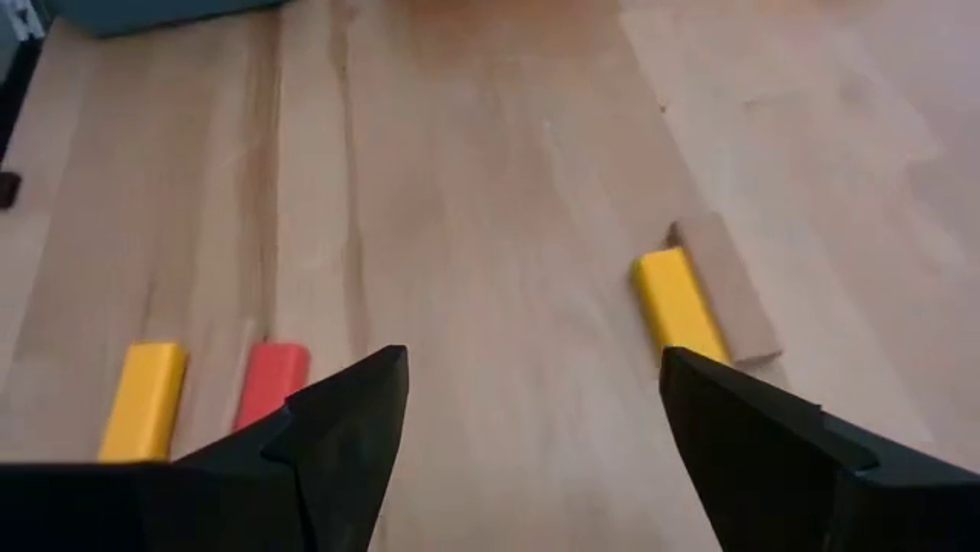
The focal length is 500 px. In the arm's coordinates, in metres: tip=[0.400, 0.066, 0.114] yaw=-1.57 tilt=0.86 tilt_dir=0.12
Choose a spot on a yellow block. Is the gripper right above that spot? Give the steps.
Yellow block: pixel (679, 301)
Going straight down, the gripper lands at: (555, 453)
Gap right in the picture ≈ 0.060 m
Gap up in the picture ≈ 0.064 m
Picture right, in the arm's axes = (cos(yaw), sin(yaw)) = (cos(-1.57), sin(-1.57)) = (0.001, -1.000)
Picture up, in the arm's axes = (-sin(yaw), cos(yaw)) = (1.000, 0.001)
Move = gap right × picture right + gap up × picture up = 0.060 × (0.001, -1.000) + 0.064 × (1.000, 0.001) = (0.064, -0.060) m
Goal = tip + move = (0.400, 0.066) + (0.064, -0.060) = (0.464, 0.006) m
Length of the move = √(0.064² + (-0.060)²) = 0.088 m
Lined up (within 0.02 m)? 0.088 ≥ 0.02, so no
